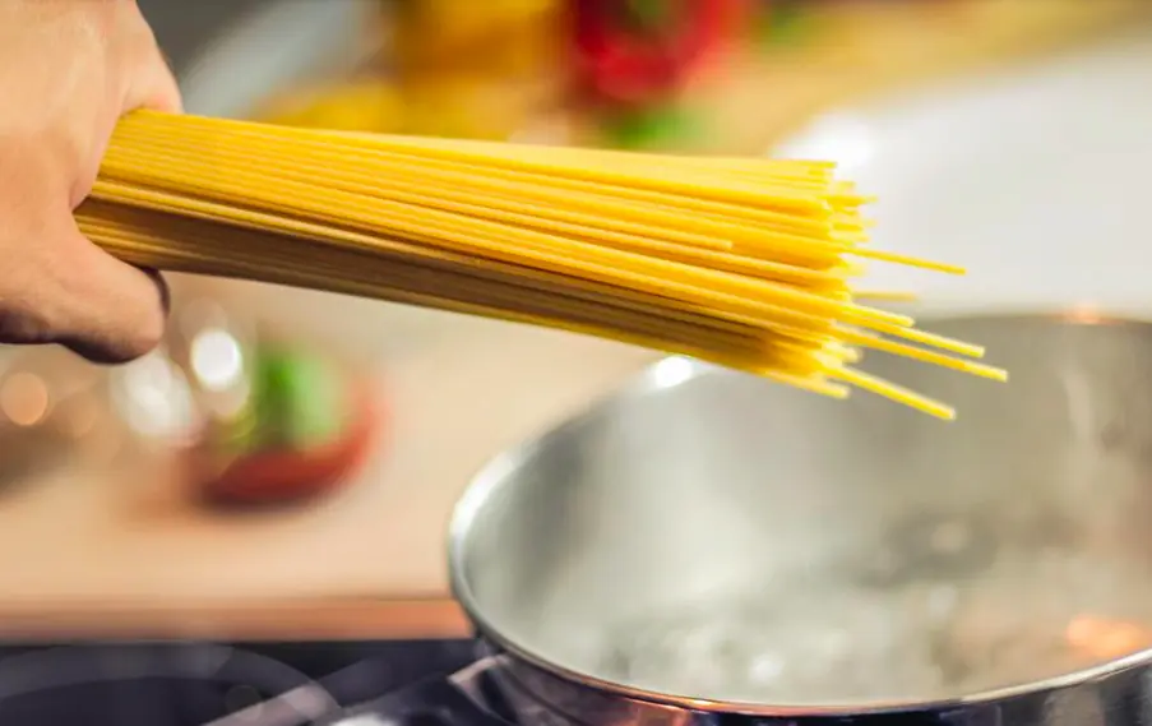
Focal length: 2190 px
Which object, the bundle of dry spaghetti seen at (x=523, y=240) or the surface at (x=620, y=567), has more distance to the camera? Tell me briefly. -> The surface at (x=620, y=567) is further.
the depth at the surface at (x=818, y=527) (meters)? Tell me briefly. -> Its depth is about 0.528 metres.
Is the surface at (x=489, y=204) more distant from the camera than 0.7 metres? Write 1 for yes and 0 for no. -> 0
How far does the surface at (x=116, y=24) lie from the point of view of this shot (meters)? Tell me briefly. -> 0.436 metres, roughly.
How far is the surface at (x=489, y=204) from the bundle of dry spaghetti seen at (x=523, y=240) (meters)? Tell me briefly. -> Straight line: 0.010 metres.
